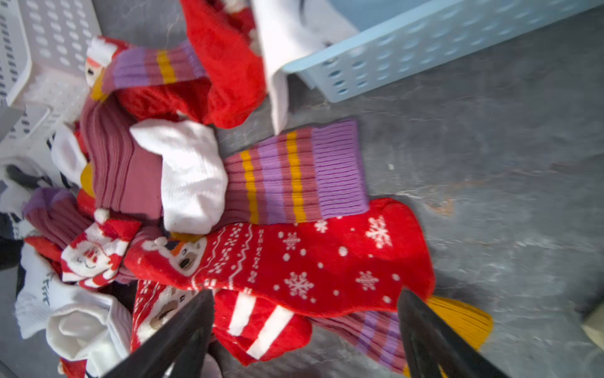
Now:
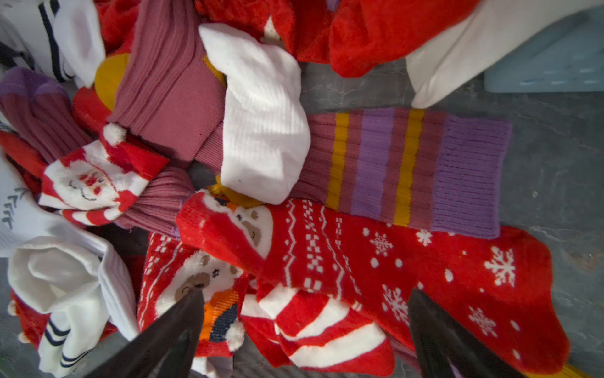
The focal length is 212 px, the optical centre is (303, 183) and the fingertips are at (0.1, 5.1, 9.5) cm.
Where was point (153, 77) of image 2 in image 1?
[111, 169]
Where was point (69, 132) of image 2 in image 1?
[75, 223]
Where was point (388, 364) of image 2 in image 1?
[302, 334]
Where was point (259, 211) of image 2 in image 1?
[200, 242]
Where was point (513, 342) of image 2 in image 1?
[388, 291]
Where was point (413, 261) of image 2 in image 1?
[314, 248]
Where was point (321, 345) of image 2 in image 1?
[258, 333]
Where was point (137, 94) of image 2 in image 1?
[106, 184]
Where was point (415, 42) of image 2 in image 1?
[254, 93]
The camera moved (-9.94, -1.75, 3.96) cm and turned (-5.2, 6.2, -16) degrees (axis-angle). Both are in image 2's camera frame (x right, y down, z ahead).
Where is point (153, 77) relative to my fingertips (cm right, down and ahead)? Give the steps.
Match in image 1: (111, 169)
Lens distortion: small
With the camera's turn undone = (111, 169) rotated by (5.2, -6.2, 16) degrees = (76, 83)
Parallax in x = 76 − 153 = -77 px
Pixels from centre = 76 − 303 = -227 px
Depth = (focal length × move right − pixels from centre × move ahead) ÷ parallax = (212 × (-9.94) − (-227) × 3.96) ÷ (-77) = (-2107.28 − (-898.92)) ÷ (-77) = -1208.36 ÷ (-77) = 15.7 cm
Right of the camera ≈ -11.1 cm
Down from the camera ≈ -7.4 cm
From the fingertips = (right, down, depth) − fingertips = (-11.1, -7.4, 15.7) − (0.1, 5.1, 9.5) = (-11.2, -12.5, 6.2) cm
Is that point where the fingertips would close? no
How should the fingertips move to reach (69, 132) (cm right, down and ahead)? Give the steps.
Match in image 1: (75, 223)
Lens distortion: small
With the camera's turn undone = (75, 223) rotated by (5.2, -6.2, 16) degrees = (19, 131)
Parallax in x = 19 − 69 = -50 px
Pixels from centre = 19 − 303 = -284 px
Depth = (focal length × move right − pixels from centre × move ahead) ÷ parallax = (212 × (-9.94) − (-284) × 3.96) ÷ (-50) = (-2107.28 − (-1124.64)) ÷ (-50) = -982.64 ÷ (-50) = 19.7 cm
Right of the camera ≈ -21.9 cm
Down from the camera ≈ -4.5 cm
From the fingertips = (right, down, depth) − fingertips = (-21.9, -4.5, 19.7) − (0.1, 5.1, 9.5) = (-22.0, -9.6, 10.2) cm
Is that point where the fingertips would close? no
